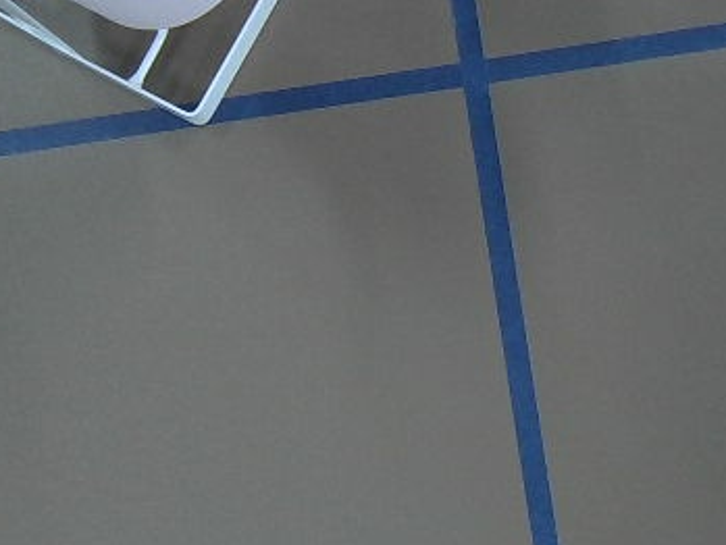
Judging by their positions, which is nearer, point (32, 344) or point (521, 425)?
point (521, 425)

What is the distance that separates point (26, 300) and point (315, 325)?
0.12 m

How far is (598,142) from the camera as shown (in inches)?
15.12

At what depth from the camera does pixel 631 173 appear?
381 millimetres

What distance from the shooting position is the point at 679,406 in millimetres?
370

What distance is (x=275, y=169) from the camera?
39.7 centimetres

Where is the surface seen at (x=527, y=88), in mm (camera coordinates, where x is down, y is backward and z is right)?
(-74, -389, 66)

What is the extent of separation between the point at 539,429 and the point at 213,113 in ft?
0.60

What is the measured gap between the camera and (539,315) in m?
0.38

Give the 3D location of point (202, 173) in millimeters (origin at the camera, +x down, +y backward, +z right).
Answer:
(-39, -401, -63)

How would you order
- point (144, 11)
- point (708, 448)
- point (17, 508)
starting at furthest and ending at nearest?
point (17, 508)
point (708, 448)
point (144, 11)

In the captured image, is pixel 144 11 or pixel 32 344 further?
pixel 32 344

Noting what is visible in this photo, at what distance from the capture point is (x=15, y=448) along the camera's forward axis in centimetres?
39.8

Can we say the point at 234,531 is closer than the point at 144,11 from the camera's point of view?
No

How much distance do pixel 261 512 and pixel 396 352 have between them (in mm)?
83

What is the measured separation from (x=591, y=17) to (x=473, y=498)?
0.20m

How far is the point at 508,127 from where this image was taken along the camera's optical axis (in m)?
0.39

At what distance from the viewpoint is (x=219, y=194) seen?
39.9 cm

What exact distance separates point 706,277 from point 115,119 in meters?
0.24

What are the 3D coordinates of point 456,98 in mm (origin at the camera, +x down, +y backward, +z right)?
(-70, -392, 38)

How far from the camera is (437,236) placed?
387mm

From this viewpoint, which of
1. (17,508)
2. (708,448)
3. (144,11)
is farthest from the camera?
(17,508)

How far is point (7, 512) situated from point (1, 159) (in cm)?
14.1
